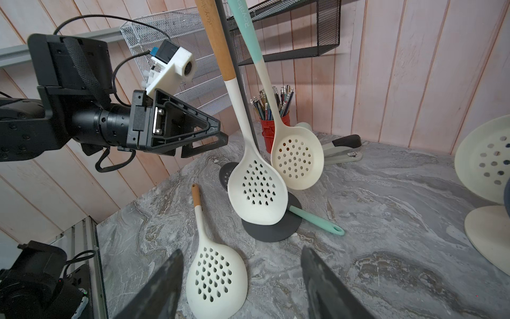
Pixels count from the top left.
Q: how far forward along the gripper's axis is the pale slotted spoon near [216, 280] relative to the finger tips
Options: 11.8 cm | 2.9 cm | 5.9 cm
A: 11.8 cm
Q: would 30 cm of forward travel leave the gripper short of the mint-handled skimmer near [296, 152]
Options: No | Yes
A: No
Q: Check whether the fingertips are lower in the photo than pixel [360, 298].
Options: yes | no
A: no
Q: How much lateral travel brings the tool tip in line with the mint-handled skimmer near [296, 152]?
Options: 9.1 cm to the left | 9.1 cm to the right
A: 9.1 cm to the right
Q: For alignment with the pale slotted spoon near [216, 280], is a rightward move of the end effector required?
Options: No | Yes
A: No
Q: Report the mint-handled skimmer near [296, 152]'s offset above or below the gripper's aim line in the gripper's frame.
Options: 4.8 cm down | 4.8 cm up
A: 4.8 cm down
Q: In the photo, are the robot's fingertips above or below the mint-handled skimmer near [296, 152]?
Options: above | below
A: below
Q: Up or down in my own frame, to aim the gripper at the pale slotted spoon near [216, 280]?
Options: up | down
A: down
